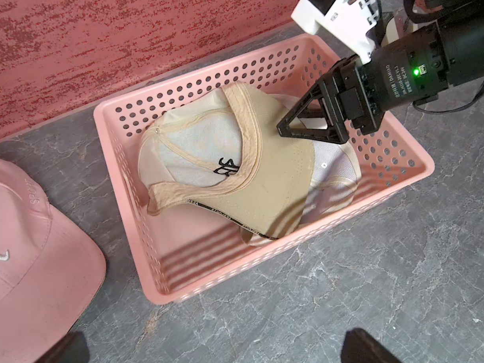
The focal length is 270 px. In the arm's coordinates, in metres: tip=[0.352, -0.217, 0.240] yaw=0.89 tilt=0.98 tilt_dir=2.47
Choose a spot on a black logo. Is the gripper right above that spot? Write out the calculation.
Black logo: pixel (229, 168)
Where the gripper would land: (218, 349)
Gap right in the picture: about 0.018 m
Gap up in the picture: about 0.209 m
Picture right, in the arm's axes = (cos(yaw), sin(yaw)) = (cos(0.89), sin(0.89)) = (0.629, 0.777)
Picture up, in the arm's axes = (-sin(yaw), cos(yaw)) = (-0.777, 0.629)
Move = gap right * picture right + gap up * picture up = 0.018 * (0.629, 0.777) + 0.209 * (-0.777, 0.629) = (-0.151, 0.145) m
New position = tip + move = (0.352, -0.217) + (-0.151, 0.145) = (0.201, -0.072) m
Length of the move = sqrt((-0.151)^2 + 0.145^2) = 0.209 m
Lined up (within 0.02 m)? 0.209 >= 0.02, so no
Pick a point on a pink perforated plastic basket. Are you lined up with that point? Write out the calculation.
Pink perforated plastic basket: pixel (190, 250)
Where the gripper would land: (218, 349)
Gap right in the picture: about -0.035 m
Gap up in the picture: about 0.104 m
Picture right, in the arm's axes = (cos(yaw), sin(yaw)) = (cos(0.89), sin(0.89)) = (0.629, 0.777)
Picture up, in the arm's axes = (-sin(yaw), cos(yaw)) = (-0.777, 0.629)
Move = gap right * picture right + gap up * picture up = -0.035 * (0.629, 0.777) + 0.104 * (-0.777, 0.629) = (-0.103, 0.038) m
New position = tip + move = (0.352, -0.217) + (-0.103, 0.038) = (0.249, -0.179) m
Length of the move = sqrt((-0.103)^2 + 0.038^2) = 0.110 m
Lined up (within 0.02 m)? 0.110 >= 0.02, so no
